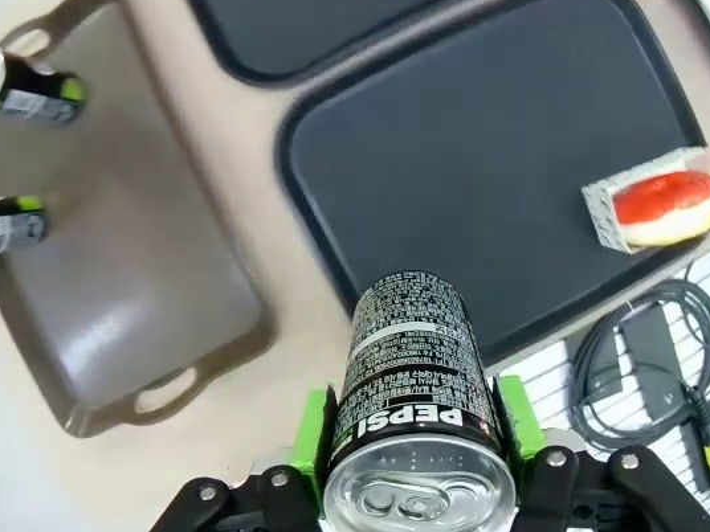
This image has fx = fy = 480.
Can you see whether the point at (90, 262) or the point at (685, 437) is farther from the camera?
The point at (685, 437).
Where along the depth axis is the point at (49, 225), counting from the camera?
41.3 centimeters.
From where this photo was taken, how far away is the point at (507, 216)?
36.9 centimeters.
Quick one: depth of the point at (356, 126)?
37.1 centimeters.
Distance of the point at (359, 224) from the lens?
38.2 centimeters.
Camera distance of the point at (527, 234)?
37.0 centimeters.
